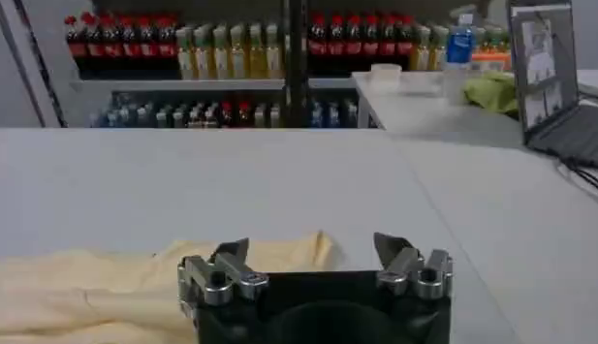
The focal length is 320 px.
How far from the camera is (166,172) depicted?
0.495 m

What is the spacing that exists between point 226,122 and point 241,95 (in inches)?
7.98

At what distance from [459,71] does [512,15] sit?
0.302m

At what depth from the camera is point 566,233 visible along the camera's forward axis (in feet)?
1.178

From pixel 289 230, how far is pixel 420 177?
0.229m

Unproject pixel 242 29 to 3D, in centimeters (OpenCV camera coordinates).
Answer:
(-22.9, -58.0, 131.7)

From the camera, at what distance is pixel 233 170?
1.632ft

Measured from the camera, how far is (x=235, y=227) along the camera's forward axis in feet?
1.227

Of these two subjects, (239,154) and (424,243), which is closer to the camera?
(424,243)

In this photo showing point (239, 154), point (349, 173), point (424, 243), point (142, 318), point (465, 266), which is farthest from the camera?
point (239, 154)

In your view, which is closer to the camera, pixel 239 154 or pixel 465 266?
pixel 465 266

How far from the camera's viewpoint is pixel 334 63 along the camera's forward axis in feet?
4.429

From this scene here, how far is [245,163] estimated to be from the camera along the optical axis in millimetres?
518

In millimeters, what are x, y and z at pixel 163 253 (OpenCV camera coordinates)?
(-142, 85, 335)

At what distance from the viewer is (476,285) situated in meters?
0.295

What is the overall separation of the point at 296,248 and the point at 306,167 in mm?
189

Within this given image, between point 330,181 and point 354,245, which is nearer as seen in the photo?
point 354,245

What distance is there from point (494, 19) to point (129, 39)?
1.662 meters

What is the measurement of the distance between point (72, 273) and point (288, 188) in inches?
10.21

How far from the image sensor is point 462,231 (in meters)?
0.365

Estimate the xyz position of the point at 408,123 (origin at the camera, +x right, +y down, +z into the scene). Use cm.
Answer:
(23.8, -10.5, 69.5)

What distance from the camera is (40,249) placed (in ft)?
1.122

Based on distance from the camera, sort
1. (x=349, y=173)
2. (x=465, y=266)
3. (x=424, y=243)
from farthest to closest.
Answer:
(x=349, y=173) → (x=424, y=243) → (x=465, y=266)
